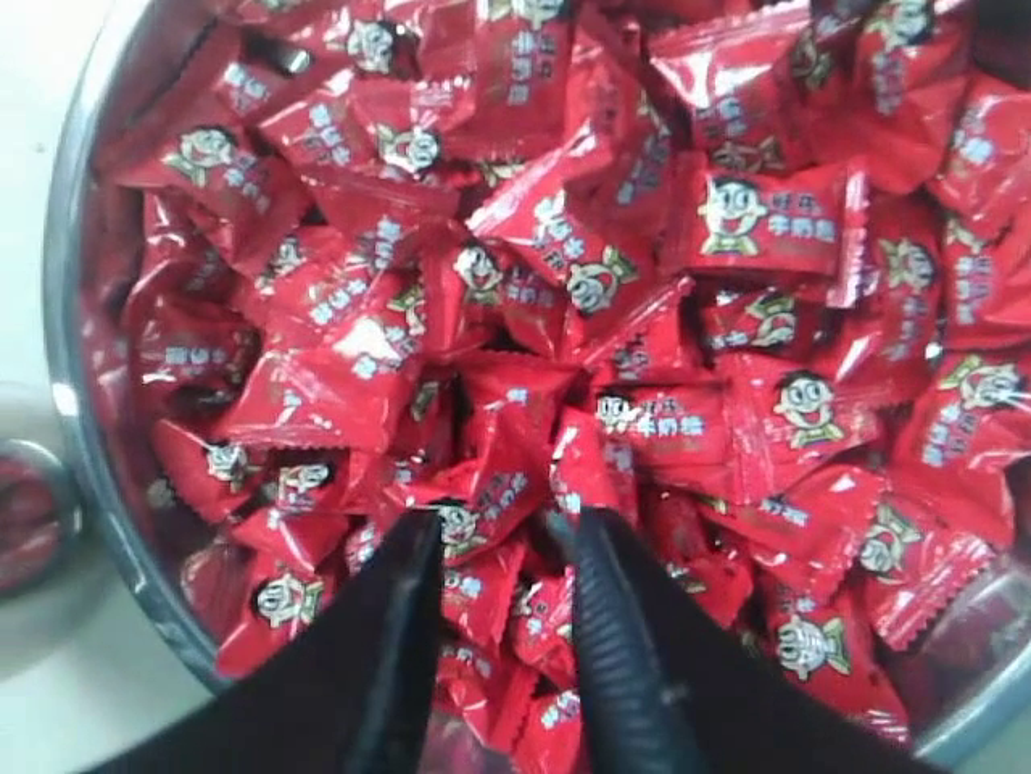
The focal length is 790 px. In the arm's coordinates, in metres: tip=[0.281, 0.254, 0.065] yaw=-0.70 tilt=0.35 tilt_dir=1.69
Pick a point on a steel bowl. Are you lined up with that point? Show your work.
Steel bowl: pixel (145, 41)
Where the gripper would land: (565, 478)
Gap right in the picture ≈ -0.100 m
Gap up in the picture ≈ 0.092 m
Picture right, in the arm's axes = (cos(yaw), sin(yaw)) = (cos(-0.70), sin(-0.70)) = (0.765, -0.644)
Picture up, in the arm's axes = (-sin(yaw), cos(yaw)) = (0.644, 0.765)
Move = gap right × picture right + gap up × picture up = -0.100 × (0.765, -0.644) + 0.092 × (0.644, 0.765) = (-0.017, 0.135) m
New position = tip + move = (0.281, 0.254) + (-0.017, 0.135) = (0.264, 0.389) m
Distance to move = √((-0.017)² + 0.135²) = 0.136 m
Lined up (within 0.02 m)? 0.136 ≥ 0.02, so no
